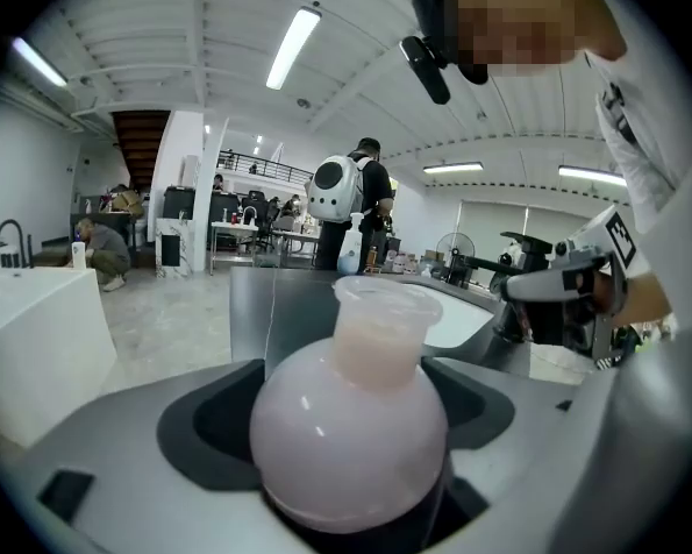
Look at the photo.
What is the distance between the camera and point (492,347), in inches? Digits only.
8.5
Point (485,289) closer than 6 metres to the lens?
yes
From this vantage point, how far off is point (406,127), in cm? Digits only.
227.6
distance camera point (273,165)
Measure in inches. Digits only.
268.9
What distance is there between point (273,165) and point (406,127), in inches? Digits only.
265.4
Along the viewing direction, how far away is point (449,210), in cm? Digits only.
426.3
